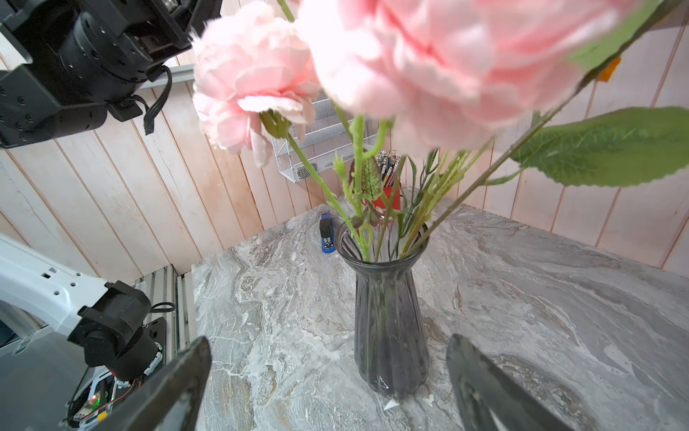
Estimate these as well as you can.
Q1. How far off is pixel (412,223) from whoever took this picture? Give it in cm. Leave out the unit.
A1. 26.0

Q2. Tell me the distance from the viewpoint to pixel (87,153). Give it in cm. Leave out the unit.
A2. 54.2

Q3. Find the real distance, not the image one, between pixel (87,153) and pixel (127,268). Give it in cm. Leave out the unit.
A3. 28.7

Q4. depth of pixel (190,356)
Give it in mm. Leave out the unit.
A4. 82

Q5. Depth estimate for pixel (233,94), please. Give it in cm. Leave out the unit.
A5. 11.3

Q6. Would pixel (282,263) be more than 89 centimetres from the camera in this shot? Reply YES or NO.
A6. NO

